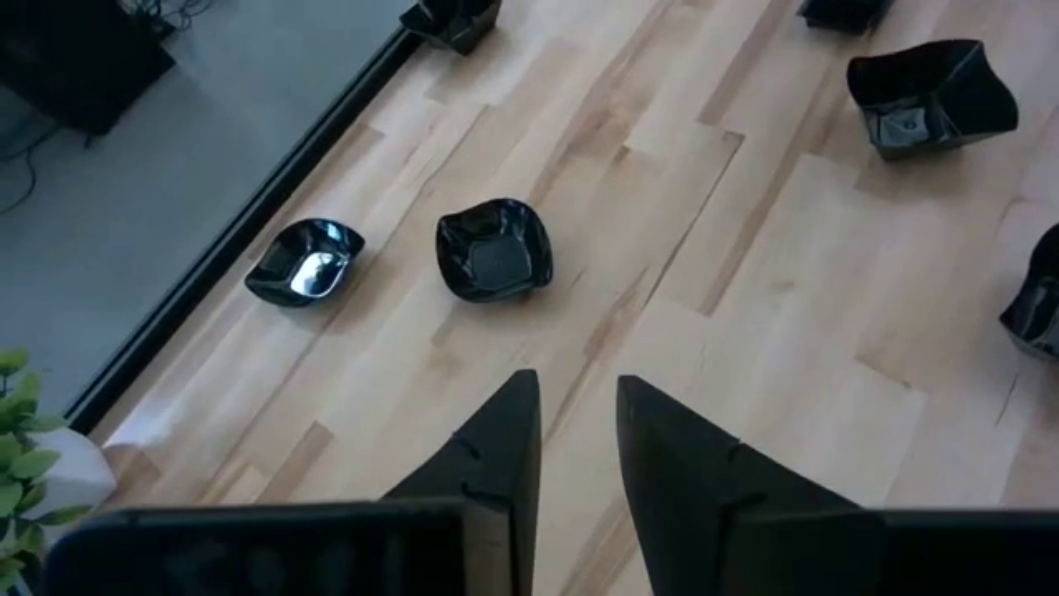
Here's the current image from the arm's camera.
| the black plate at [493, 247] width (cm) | 8 |
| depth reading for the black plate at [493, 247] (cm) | 42 |
